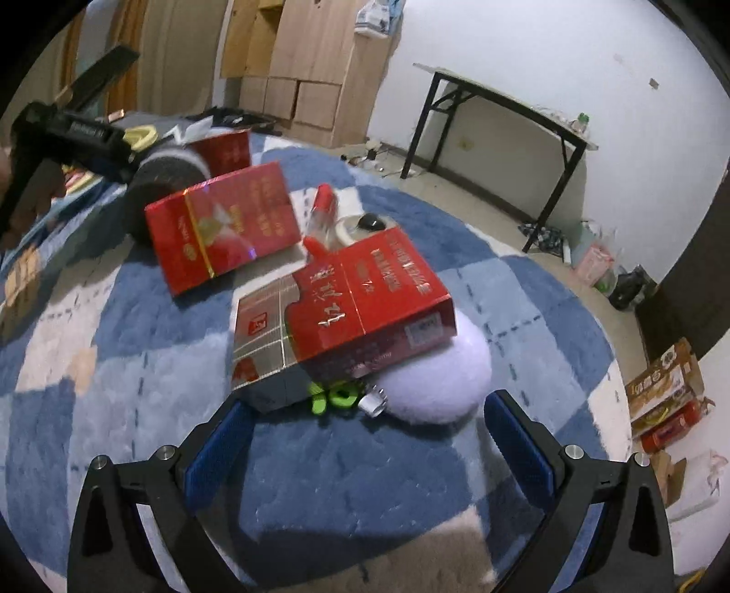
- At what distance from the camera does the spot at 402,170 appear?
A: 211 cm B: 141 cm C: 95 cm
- B
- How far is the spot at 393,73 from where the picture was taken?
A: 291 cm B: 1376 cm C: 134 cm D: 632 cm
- C
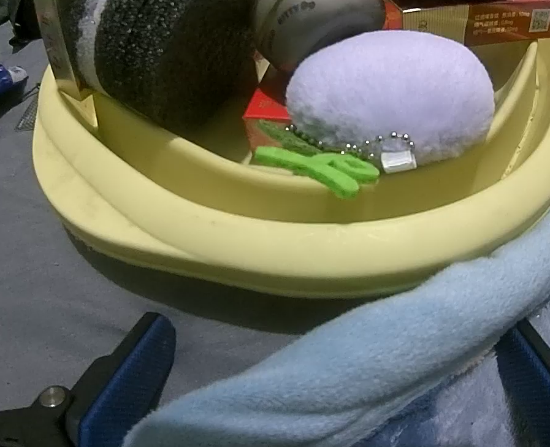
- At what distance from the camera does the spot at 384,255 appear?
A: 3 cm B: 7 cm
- B
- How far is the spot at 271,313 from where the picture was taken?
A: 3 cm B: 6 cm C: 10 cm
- C
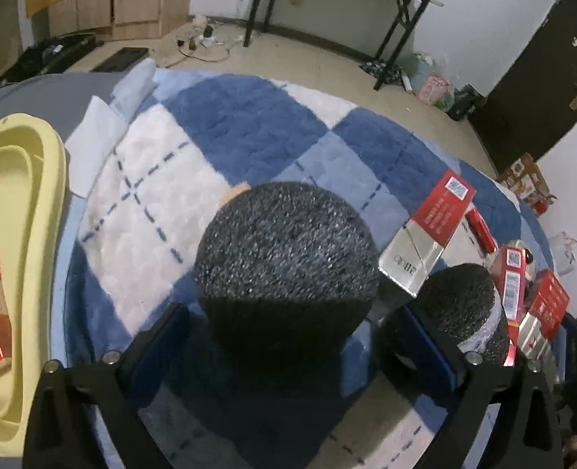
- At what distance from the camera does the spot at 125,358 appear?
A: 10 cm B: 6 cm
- B
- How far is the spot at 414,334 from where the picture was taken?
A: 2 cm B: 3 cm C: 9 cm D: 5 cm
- C
